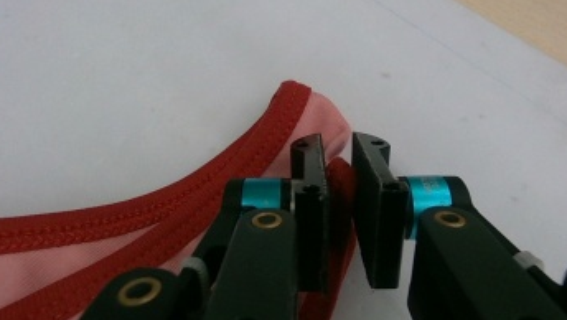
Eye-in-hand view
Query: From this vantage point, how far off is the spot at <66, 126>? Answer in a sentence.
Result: It's 13cm away.
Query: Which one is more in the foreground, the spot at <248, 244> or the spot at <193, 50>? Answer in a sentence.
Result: The spot at <248, 244> is closer.
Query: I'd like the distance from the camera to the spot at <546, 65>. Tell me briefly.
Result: Depth: 13cm.
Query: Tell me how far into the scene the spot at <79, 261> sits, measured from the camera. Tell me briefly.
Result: About 9cm.
